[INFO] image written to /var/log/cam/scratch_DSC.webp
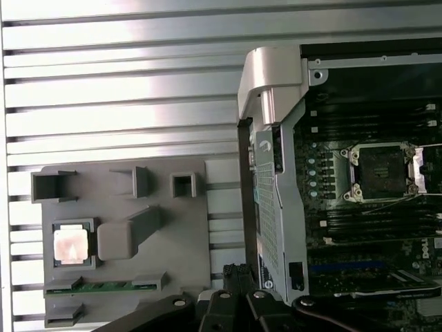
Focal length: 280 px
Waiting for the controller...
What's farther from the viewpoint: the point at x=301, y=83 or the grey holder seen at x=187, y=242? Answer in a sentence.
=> Out of the point at x=301, y=83 and the grey holder seen at x=187, y=242, the one further from the camera is the grey holder seen at x=187, y=242.
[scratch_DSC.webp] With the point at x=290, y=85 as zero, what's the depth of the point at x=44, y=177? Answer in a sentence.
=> Relative to the point at x=290, y=85, the point at x=44, y=177 is further back by 13.6 centimeters.
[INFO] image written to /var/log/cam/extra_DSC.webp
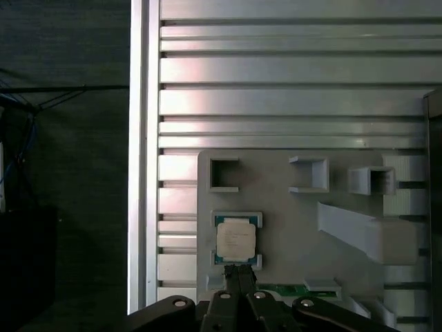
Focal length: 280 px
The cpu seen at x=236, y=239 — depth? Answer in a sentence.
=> The distance between the lens and the cpu seen at x=236, y=239 is 30.5 centimeters.
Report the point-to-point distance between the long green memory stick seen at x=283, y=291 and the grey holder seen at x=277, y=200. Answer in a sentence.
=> The segment joining the long green memory stick seen at x=283, y=291 and the grey holder seen at x=277, y=200 has a length of 10.0 centimeters.
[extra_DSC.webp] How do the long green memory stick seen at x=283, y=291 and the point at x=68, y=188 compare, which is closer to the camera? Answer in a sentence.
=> The nearer to the camera, of the long green memory stick seen at x=283, y=291 and the point at x=68, y=188, is the long green memory stick seen at x=283, y=291.
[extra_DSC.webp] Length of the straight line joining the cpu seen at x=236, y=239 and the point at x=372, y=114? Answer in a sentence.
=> In the real scene, the cpu seen at x=236, y=239 and the point at x=372, y=114 are separated by 22.0 centimeters, point to point.
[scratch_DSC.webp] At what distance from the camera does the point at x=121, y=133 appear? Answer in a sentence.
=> As far as I can tell, the point at x=121, y=133 is 36.9 centimeters from the camera.
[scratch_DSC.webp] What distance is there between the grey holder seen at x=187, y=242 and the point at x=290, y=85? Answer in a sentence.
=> Between the grey holder seen at x=187, y=242 and the point at x=290, y=85, the distance is 24.2 centimeters.
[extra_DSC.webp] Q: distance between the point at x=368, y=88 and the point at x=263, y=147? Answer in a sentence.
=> The Euclidean distance from the point at x=368, y=88 to the point at x=263, y=147 measures 14.8 centimeters.
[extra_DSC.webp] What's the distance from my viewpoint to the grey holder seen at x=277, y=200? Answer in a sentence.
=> The grey holder seen at x=277, y=200 is at a depth of 32.1 centimeters.
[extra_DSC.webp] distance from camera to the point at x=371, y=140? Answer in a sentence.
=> The camera depth at the point at x=371, y=140 is 32.6 centimeters.
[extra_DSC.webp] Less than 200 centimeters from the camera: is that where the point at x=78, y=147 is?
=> Yes.
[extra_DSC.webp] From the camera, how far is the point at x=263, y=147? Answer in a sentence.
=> The camera sees the point at x=263, y=147 at a depth of 32.9 centimeters.
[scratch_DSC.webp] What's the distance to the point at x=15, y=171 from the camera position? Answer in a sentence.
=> The point at x=15, y=171 sits 37.1 centimeters from the camera.
